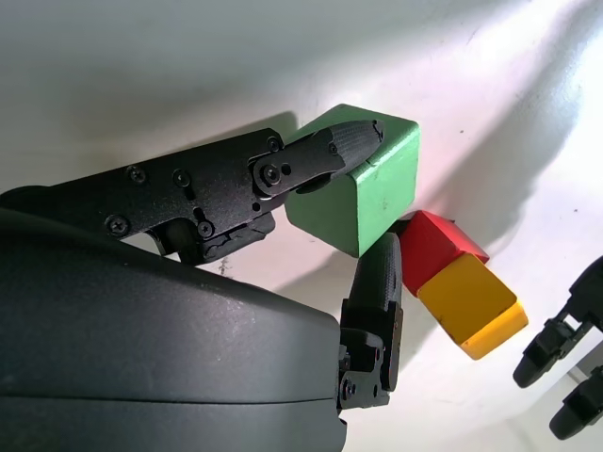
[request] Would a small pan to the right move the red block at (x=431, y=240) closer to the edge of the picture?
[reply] no
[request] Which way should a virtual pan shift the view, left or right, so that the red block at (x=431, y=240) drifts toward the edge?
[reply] left
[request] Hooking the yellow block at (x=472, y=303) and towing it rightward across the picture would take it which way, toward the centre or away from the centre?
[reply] away from the centre
